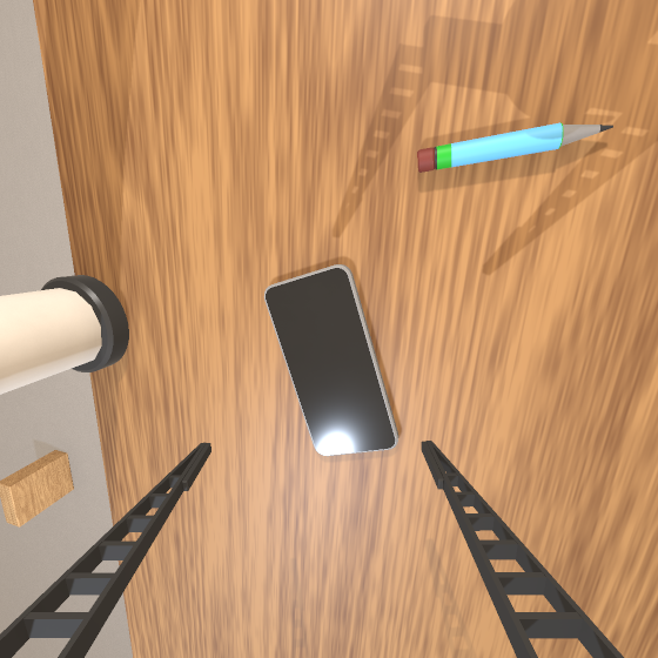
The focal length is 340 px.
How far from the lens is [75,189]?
29.2cm

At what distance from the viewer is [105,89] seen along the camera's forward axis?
0.26 m

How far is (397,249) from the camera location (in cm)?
23.0

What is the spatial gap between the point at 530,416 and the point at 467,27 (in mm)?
240

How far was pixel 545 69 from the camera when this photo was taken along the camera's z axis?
0.606ft

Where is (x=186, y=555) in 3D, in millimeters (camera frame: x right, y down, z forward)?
(-156, 247, 370)

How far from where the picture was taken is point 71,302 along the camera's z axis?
282 mm

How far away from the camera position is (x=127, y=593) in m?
0.42

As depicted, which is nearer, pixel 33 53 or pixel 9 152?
pixel 33 53

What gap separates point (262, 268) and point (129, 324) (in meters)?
0.15

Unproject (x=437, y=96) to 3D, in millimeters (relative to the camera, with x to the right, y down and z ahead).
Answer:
(65, -138, 202)

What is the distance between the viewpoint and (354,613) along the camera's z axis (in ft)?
1.06

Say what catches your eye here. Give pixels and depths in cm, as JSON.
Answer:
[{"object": "marker", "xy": [504, 146], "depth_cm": 18.8}, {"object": "phone", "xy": [333, 362], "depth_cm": 25.5}]

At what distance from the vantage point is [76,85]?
26.7cm

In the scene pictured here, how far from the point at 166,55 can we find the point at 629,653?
556mm

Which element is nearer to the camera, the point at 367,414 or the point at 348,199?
the point at 348,199

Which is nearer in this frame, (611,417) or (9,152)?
(611,417)

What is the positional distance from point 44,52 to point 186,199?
0.535 ft
